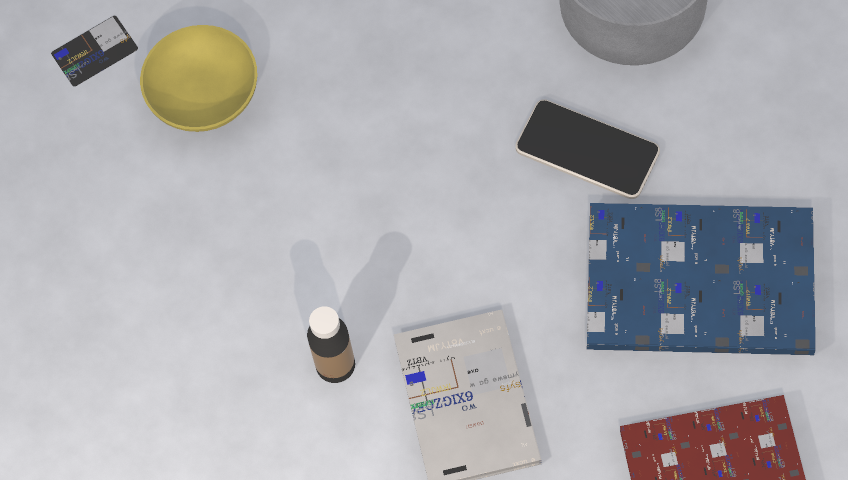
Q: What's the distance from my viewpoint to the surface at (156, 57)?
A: Roughly 2.60 m from the viewpoint.
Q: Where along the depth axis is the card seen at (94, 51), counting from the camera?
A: The depth is 2.64 m.
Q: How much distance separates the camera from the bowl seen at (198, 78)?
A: Its depth is about 2.62 m.
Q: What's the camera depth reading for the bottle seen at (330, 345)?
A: Estimated at 2.37 m.
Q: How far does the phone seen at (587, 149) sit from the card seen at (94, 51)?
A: 0.57 m
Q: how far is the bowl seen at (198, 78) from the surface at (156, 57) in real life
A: ~0.05 m
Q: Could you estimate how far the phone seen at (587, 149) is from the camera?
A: 2.55 m.
